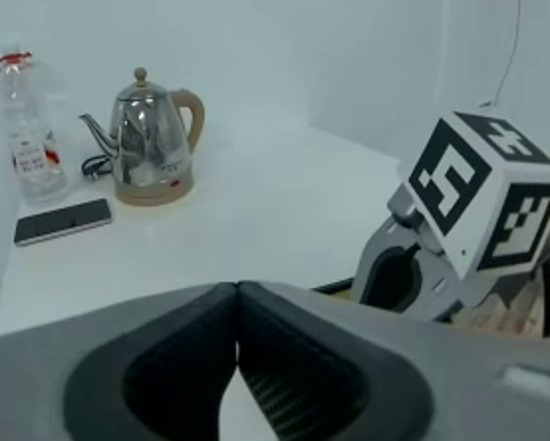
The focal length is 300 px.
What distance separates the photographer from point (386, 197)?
0.562 m

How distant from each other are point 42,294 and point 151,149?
0.280 metres

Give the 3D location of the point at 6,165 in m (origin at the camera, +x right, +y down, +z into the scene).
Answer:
(-0.538, -0.081, 0.462)

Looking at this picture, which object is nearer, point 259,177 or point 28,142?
point 28,142

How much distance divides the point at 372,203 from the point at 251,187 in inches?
9.02

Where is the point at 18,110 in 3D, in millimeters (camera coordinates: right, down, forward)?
(-452, -172, 391)

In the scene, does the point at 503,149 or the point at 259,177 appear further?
the point at 259,177

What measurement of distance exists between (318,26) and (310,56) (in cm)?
8.9

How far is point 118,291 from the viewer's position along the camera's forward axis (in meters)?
0.351

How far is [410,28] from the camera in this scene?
943 millimetres

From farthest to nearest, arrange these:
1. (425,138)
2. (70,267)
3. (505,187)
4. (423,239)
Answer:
(70,267) > (423,239) > (425,138) > (505,187)

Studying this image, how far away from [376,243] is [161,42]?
0.565 m

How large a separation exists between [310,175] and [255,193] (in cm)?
13.6

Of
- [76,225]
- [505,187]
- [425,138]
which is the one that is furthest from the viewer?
[76,225]

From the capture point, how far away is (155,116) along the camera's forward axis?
1.506 ft

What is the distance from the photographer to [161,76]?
1.834 ft

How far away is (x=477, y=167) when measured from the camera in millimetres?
139

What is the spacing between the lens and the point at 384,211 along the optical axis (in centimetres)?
52.5

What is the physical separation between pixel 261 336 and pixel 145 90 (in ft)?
1.584

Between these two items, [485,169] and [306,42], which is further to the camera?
[306,42]

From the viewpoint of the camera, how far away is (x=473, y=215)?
14.3cm

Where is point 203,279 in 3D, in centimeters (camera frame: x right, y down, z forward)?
(-9.0, 7.7, 38.6)

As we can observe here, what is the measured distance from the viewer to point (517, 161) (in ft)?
0.419
